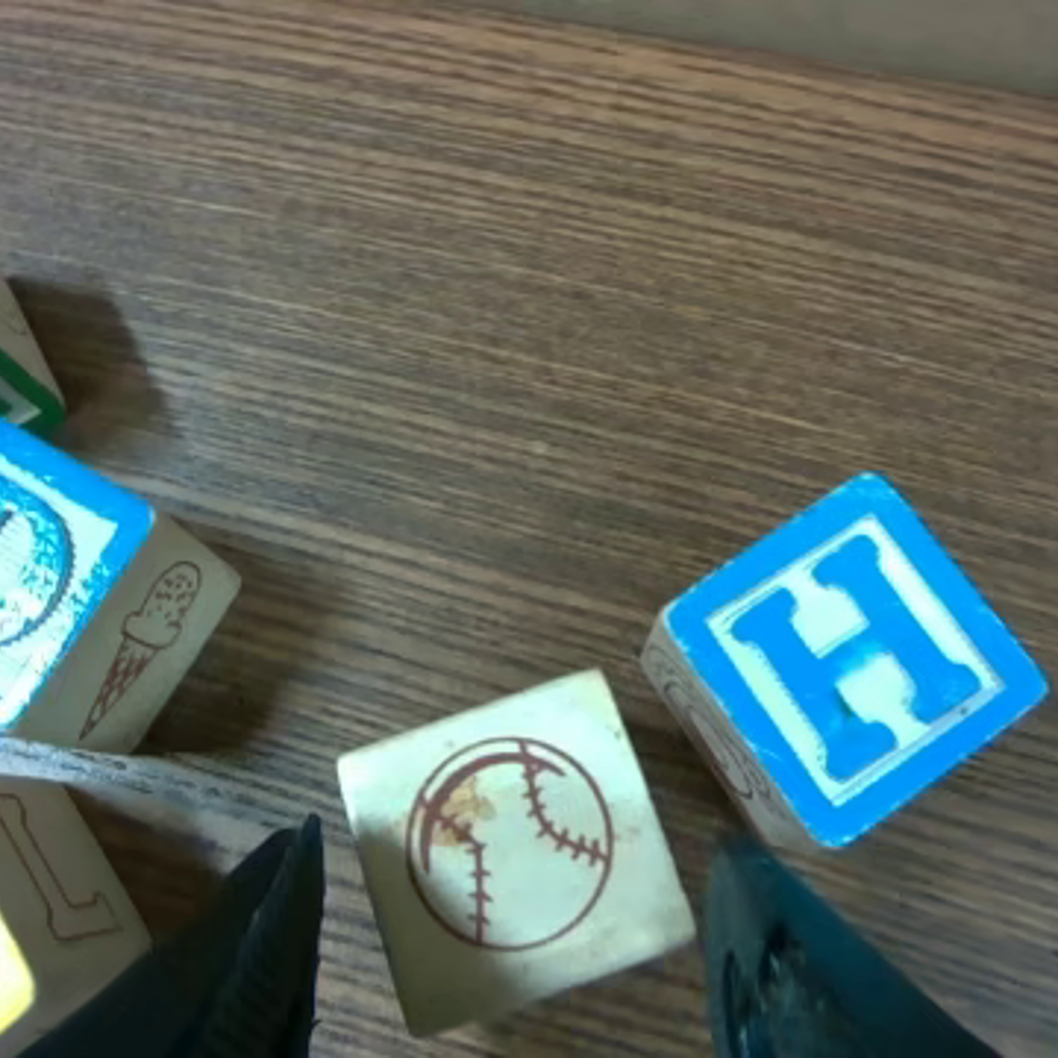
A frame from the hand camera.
1. A speaker who always confuses left and right asks for 'the right one' of the circle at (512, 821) and the blue block at (865, 671) in this picture. Which do they actually want, the blue block at (865, 671) or the circle?
[A] the blue block
[B] the circle
[B]
2. To tow the circle over to the blue block at (865, 671), which way should the robot drag it, right or left?
[A] right
[B] left
[A]
